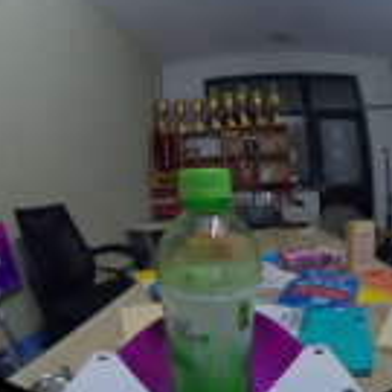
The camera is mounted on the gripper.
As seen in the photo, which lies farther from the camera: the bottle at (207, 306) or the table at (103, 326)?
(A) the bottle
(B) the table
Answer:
B
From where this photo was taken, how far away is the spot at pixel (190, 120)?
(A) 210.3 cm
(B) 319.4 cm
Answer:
B
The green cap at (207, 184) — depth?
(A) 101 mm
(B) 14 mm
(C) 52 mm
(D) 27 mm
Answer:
A
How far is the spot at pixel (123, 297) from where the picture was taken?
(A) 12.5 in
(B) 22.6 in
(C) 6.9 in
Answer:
B
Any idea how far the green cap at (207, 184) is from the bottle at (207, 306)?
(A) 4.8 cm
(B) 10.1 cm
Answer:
A
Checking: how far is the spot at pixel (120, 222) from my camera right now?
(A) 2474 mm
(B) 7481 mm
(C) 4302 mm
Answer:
A
